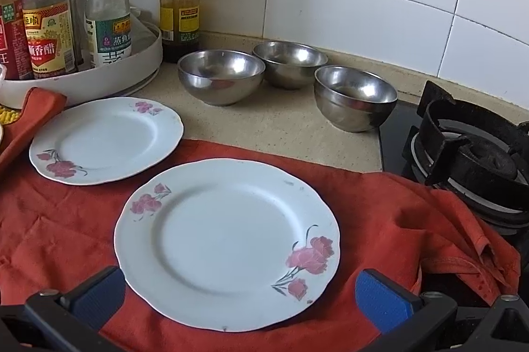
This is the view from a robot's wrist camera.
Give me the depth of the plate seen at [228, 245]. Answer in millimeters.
276
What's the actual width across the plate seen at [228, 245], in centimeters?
17.6
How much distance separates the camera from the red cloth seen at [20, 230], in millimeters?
273
